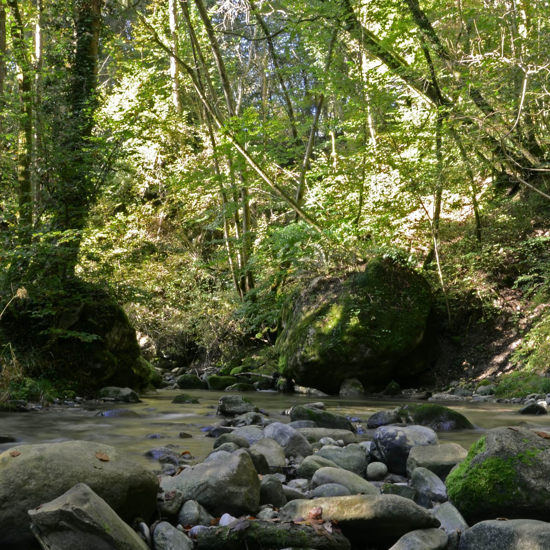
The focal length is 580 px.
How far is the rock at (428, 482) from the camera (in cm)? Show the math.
Opposite edges: (411, 473), (447, 497)
True span ≈ 32.7 cm
Span in pixels = √((447 - 411)² + (497 - 473)²) = 43 px
Distance from the camera = focal length × true span / span in pixels = 580 × 32.7 / 43 = 441.1 cm
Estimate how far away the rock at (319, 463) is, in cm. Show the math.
Opposite edges: (297, 474), (332, 461)
True span ≈ 30.6 cm
Span in pixels = √((332 - 297)² + (474 - 461)²) = 37 px
Distance from the camera = focal length × true span / span in pixels = 580 × 30.6 / 37 = 479.7 cm
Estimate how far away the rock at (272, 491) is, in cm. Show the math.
Opposite edges: (272, 474), (272, 505)
True span ≈ 21.3 cm
Span in pixels = 505 - 474 = 31 px
Distance from the camera = focal length × true span / span in pixels = 580 × 21.3 / 31 = 398.5 cm
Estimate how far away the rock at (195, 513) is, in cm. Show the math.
Opposite edges: (177, 517), (213, 517)
True span ≈ 21.9 cm
Span in pixels = 213 - 177 = 36 px
Distance from the camera = focal length × true span / span in pixels = 580 × 21.9 / 36 = 352.8 cm
